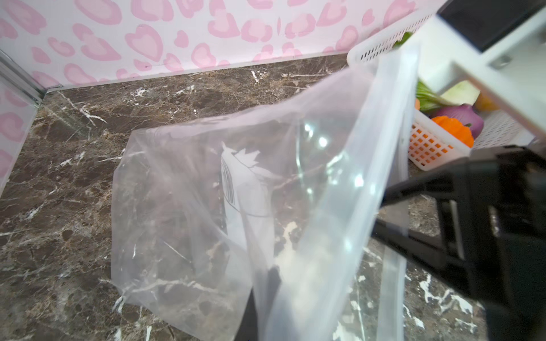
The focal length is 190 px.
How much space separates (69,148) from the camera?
1.233 ft

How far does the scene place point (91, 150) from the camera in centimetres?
37.4

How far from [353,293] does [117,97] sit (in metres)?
0.581

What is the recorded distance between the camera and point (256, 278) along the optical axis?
0.085 m

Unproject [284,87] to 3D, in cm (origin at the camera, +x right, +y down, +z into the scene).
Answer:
(4.4, -17.8, 44.5)

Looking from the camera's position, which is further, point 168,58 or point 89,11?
point 168,58

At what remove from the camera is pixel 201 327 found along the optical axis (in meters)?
0.247

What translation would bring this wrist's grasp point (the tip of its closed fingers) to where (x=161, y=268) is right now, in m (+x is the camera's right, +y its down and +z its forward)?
(-0.151, 0.084, 0.185)

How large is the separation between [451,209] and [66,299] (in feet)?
1.444

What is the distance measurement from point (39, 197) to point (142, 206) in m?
0.186

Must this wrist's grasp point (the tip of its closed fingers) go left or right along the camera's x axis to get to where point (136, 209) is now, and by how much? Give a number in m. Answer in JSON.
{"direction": "left", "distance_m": 0.216}

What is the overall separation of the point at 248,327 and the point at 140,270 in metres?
0.297

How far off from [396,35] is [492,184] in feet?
1.377

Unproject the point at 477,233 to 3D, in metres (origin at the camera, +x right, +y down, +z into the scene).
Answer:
(0.100, 0.028, 0.090)

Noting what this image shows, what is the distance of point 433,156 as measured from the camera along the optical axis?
0.298 metres

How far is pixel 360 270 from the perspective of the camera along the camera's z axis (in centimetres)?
28.2

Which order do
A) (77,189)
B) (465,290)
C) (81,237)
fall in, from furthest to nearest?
(77,189) > (81,237) > (465,290)

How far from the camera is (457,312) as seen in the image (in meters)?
0.261

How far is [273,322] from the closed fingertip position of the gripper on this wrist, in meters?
0.031

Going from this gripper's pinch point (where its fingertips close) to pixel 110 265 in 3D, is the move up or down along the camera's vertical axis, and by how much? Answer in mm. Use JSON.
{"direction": "down", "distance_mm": 83}

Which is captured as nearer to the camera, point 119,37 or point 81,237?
point 81,237

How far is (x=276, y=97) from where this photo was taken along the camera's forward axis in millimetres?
434

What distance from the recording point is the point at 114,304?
266mm

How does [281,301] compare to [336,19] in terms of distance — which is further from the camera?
[336,19]

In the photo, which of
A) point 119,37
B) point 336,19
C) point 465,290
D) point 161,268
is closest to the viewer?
point 465,290

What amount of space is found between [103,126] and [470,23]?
0.534 meters

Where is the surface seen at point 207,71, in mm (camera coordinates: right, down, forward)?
(-144, -225, 470)
